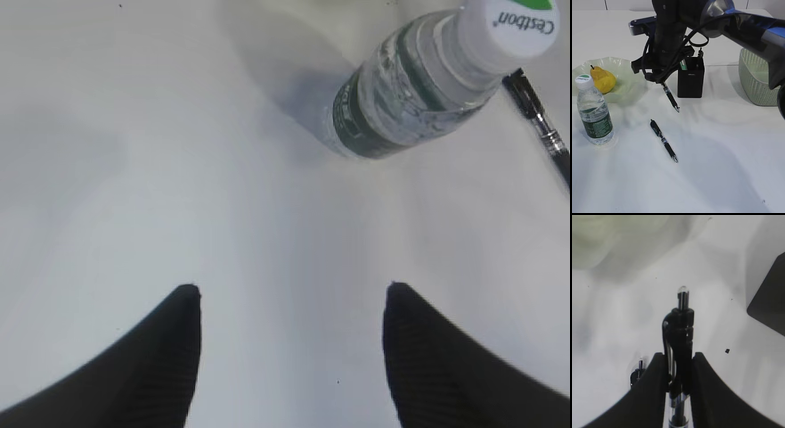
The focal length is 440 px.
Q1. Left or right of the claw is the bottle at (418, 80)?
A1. right

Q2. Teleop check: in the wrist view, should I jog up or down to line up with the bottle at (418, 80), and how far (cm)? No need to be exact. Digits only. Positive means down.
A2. -5

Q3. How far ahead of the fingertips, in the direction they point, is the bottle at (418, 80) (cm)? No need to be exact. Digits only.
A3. 10

